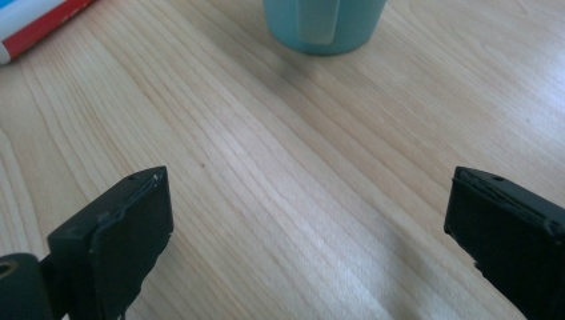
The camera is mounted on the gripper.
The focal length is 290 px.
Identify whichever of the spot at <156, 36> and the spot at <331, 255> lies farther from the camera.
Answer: spot at <156, 36>
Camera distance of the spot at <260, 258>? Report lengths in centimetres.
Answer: 11
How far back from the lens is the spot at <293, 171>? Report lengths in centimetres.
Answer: 13
